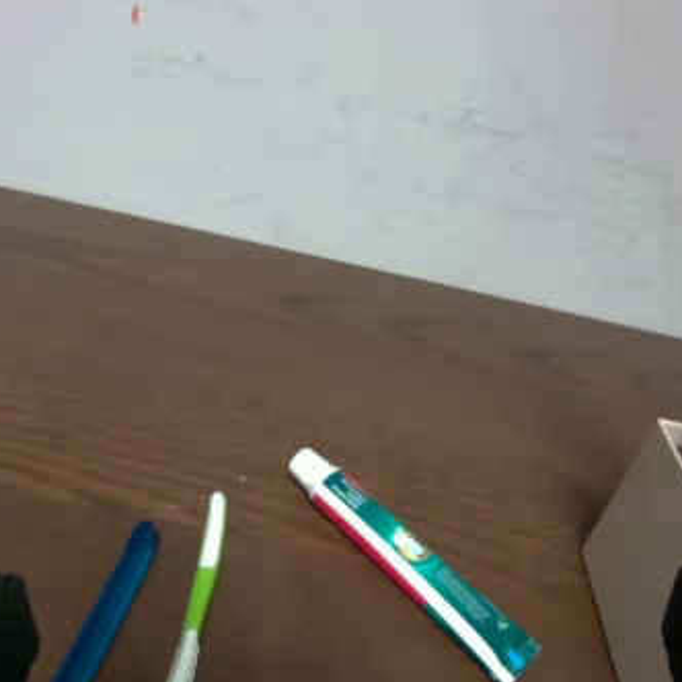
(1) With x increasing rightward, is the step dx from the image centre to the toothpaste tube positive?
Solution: yes
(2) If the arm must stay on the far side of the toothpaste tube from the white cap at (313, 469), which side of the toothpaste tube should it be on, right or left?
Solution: right
